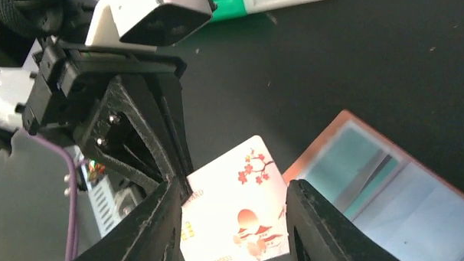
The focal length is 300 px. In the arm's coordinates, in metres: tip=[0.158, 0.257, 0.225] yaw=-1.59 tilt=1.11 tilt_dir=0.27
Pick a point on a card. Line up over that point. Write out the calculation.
Card: pixel (233, 213)
Spot straight below the gripper: (358, 251)
Error right in the image ~ -0.030 m
Error up in the image ~ 0.006 m
Image right, in the arm's axes = (cos(yaw), sin(yaw)) = (cos(-1.59), sin(-1.59)) = (-0.019, -1.000)
Image up, in the arm's axes = (-sin(yaw), cos(yaw)) = (1.000, -0.019)
Move = error right * image right + error up * image up = -0.030 * (-0.019, -1.000) + 0.006 * (1.000, -0.019) = (0.007, 0.030) m
New position = tip + move = (0.158, 0.257) + (0.007, 0.030) = (0.165, 0.287) m
Distance to move = sqrt(0.007**2 + 0.030**2) = 0.031 m
Lined up before the move (within 0.02 m)? 0.031 >= 0.02, so no
